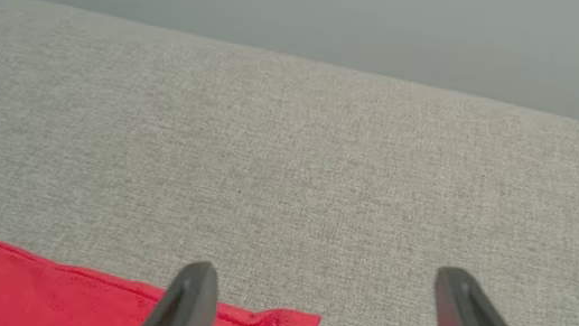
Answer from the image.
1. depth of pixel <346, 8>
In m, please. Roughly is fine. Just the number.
0.53
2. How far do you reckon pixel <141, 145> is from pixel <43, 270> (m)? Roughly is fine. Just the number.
0.08
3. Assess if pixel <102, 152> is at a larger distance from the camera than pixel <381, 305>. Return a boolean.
True
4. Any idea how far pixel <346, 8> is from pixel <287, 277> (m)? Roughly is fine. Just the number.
0.36
